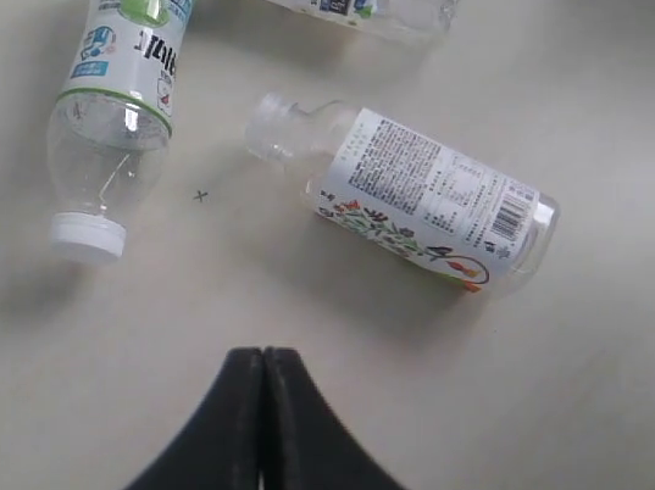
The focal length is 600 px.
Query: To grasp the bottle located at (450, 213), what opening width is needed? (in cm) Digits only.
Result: 6.6
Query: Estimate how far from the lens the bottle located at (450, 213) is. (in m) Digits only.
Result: 0.328
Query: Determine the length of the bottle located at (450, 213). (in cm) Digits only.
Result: 18.0
